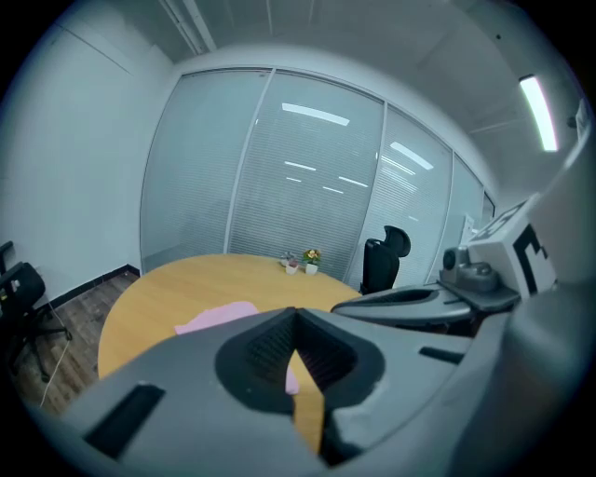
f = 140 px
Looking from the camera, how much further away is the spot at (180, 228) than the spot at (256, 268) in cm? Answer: The additional distance from the camera to the spot at (180, 228), beyond the spot at (256, 268), is 34.0 cm.
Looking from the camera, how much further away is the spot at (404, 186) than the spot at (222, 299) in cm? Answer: The additional distance from the camera to the spot at (404, 186), beyond the spot at (222, 299), is 66.4 cm.
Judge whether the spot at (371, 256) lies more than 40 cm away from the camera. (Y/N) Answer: Y
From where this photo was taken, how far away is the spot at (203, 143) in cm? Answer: The image puts the spot at (203, 143) at a depth of 93.3 cm.
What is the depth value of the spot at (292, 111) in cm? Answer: From the lens, the spot at (292, 111) is about 92.9 cm away.
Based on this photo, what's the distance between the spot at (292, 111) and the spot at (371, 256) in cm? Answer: The spot at (292, 111) and the spot at (371, 256) sit about 131.8 cm from each other.
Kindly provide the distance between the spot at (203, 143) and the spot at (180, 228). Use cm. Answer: The estimated distance from the spot at (180, 228) to the spot at (203, 143) is 77.1 cm.
